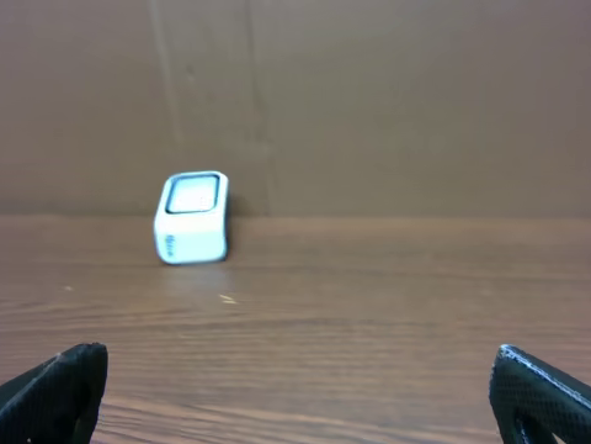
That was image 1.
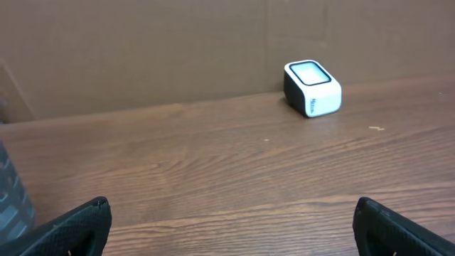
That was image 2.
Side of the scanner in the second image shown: right.
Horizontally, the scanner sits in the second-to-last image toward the left.
